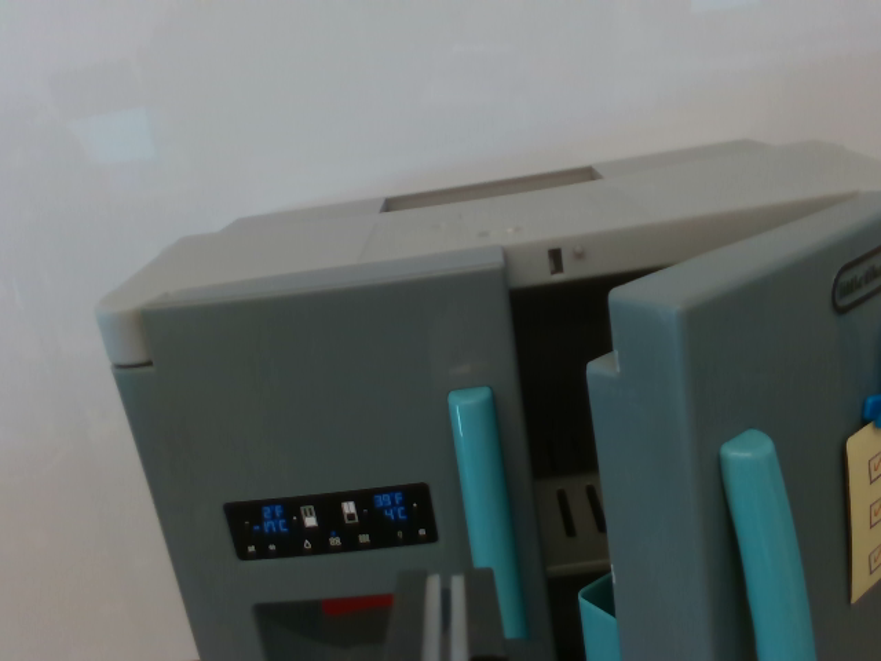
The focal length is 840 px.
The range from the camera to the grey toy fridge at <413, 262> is 315 millimetres.
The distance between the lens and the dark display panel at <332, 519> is 327 millimetres.
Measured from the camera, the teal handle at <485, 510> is 312 millimetres away.
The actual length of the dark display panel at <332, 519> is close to 79 millimetres.
